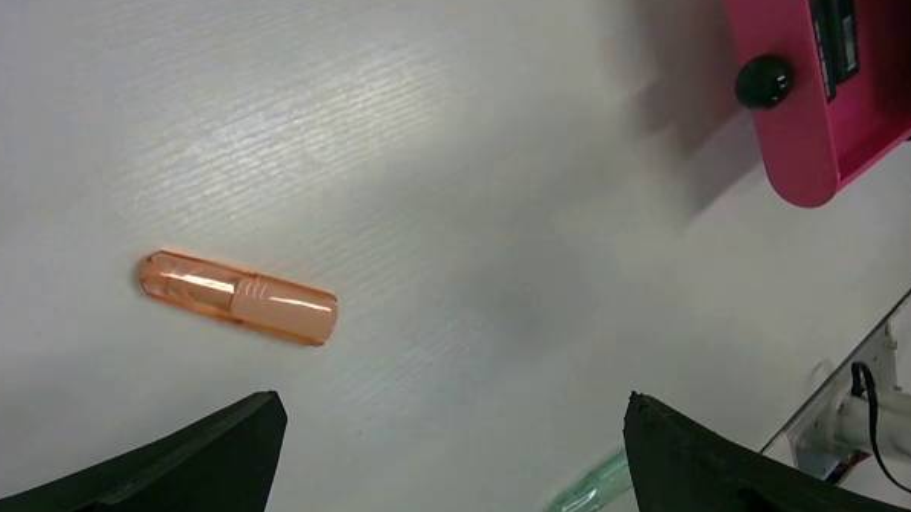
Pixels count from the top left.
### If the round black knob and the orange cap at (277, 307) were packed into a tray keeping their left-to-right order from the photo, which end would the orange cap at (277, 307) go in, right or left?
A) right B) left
B

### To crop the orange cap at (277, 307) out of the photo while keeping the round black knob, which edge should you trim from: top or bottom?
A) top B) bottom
B

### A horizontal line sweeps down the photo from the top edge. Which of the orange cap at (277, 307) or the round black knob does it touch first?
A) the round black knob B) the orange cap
A

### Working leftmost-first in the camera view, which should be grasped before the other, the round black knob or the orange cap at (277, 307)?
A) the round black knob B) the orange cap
B

